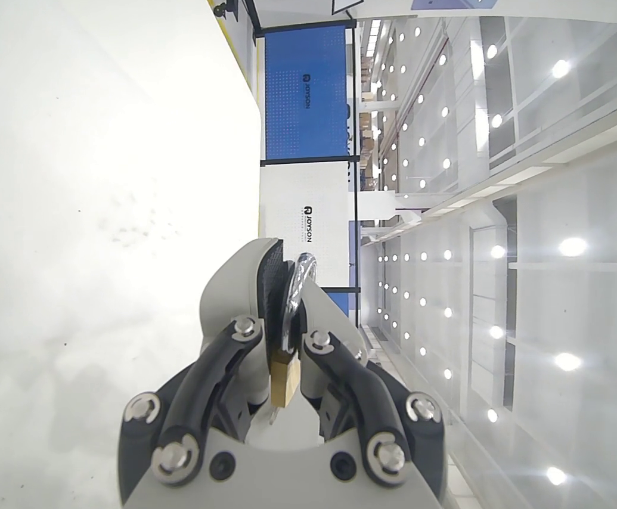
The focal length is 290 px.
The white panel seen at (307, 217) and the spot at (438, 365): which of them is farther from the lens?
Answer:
spot at (438, 365)
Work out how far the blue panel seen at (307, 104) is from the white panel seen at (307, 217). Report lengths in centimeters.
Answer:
124.3
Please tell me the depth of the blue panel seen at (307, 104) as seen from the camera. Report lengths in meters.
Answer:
3.175
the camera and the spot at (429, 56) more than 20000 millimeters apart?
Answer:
no
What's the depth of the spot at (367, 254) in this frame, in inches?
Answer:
374.3
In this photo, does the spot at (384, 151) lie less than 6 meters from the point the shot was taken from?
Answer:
no
